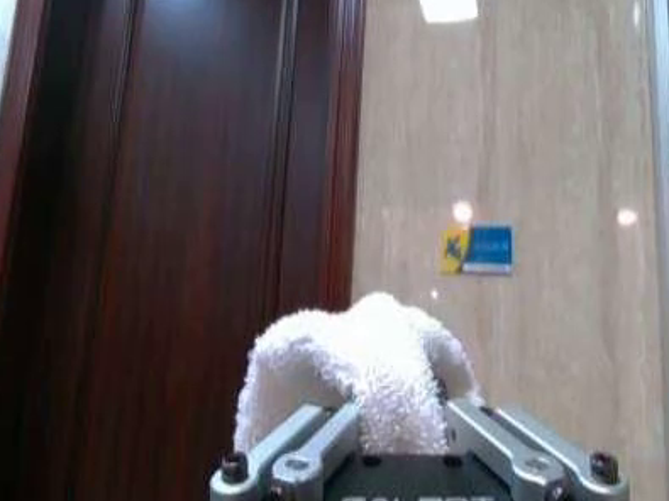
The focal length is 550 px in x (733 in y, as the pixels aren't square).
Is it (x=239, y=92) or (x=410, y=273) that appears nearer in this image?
(x=410, y=273)

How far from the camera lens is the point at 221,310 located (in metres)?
1.19

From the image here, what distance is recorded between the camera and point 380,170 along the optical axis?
3.313 feet

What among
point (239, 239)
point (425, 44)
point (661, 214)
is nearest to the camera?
point (661, 214)

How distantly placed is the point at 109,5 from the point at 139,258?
498 mm

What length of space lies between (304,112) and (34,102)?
0.62 metres

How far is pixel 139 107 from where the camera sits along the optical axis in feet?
4.33

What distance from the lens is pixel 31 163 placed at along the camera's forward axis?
128.3cm

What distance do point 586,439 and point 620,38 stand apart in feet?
1.66

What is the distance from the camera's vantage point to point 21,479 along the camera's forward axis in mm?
1273

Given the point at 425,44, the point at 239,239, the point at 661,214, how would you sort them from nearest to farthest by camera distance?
the point at 661,214 → the point at 425,44 → the point at 239,239

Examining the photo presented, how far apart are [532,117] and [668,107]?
21.3cm

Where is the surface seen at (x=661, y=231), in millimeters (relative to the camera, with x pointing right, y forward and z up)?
(523, 842, 24)

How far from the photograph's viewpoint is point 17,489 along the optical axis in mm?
1272

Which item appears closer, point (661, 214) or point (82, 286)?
point (661, 214)

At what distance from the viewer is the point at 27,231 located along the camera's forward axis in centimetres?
128.2

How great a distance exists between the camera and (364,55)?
104.7cm

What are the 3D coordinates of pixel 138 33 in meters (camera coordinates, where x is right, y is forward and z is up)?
(-0.473, 1.349, 0.398)

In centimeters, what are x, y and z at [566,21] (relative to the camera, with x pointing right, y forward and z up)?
(41.2, 93.2, 30.5)

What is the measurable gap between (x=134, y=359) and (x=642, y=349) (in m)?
1.00

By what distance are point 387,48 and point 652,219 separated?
51.8 cm

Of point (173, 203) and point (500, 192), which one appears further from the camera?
point (173, 203)

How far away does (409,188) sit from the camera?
3.249ft
